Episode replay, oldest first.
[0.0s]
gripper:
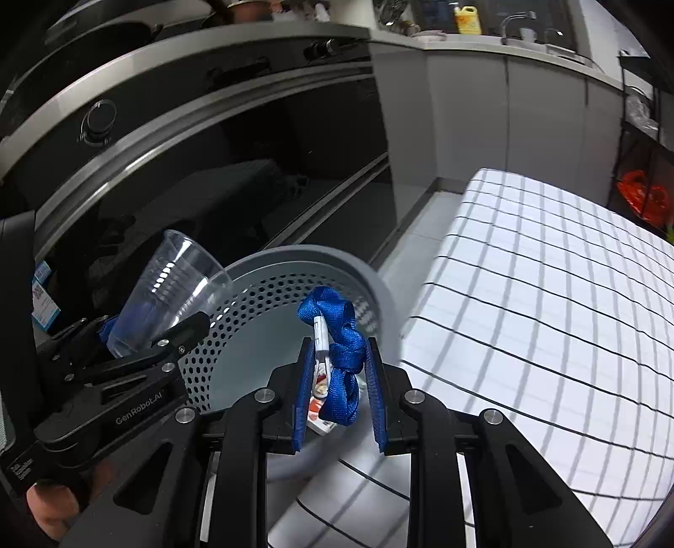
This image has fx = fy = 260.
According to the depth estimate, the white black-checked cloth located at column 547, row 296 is 0.21m from the camera.
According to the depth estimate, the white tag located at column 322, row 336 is 0.11m from the camera.
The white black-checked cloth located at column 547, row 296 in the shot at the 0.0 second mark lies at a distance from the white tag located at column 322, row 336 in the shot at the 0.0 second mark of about 0.25m.
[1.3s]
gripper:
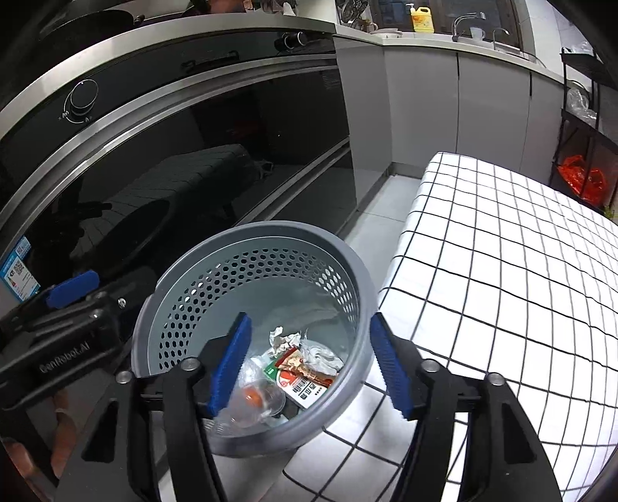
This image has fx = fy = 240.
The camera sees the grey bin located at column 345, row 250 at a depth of 0.23m.
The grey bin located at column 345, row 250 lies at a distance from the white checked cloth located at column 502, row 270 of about 0.19m.
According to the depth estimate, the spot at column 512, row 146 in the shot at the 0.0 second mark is 0.81m from the camera.
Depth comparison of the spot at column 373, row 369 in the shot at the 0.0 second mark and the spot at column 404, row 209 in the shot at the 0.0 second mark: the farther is the spot at column 404, row 209 in the shot at the 0.0 second mark.
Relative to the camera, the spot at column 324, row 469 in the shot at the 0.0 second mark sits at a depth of 0.15m.
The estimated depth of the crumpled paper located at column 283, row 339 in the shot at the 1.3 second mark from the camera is 0.42m.
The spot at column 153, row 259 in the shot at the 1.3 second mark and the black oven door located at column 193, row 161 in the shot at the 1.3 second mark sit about 0.17m from each other.
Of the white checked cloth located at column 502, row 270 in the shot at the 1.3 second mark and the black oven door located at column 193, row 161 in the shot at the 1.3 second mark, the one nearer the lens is the white checked cloth.
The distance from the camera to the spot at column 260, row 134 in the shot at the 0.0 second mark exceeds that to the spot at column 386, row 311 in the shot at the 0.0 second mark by 0.15m.
